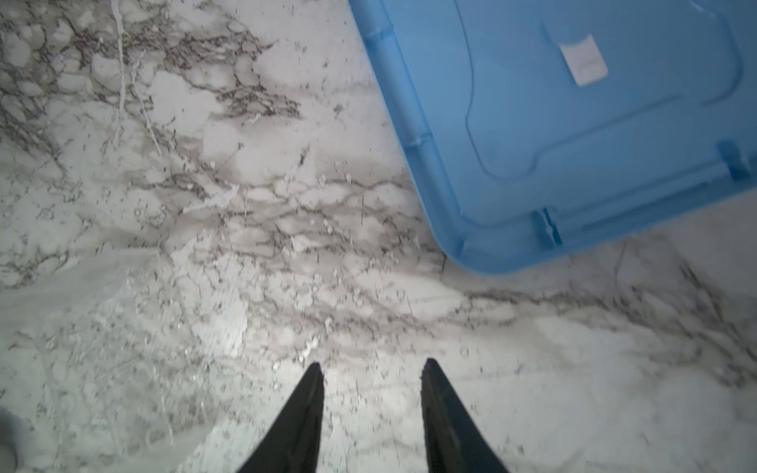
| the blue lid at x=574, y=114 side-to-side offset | right 13.0 cm |
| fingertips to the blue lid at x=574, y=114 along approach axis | 11.2 cm |
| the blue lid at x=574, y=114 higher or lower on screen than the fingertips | higher |
